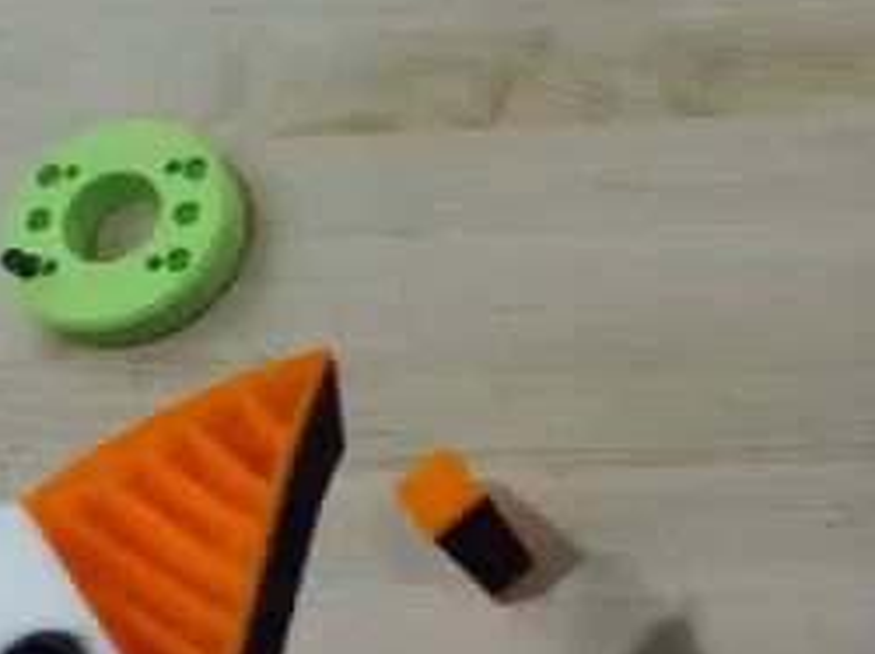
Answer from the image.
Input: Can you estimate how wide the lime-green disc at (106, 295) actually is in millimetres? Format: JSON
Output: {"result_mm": 93}
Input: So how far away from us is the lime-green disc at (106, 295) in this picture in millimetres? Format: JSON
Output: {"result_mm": 458}
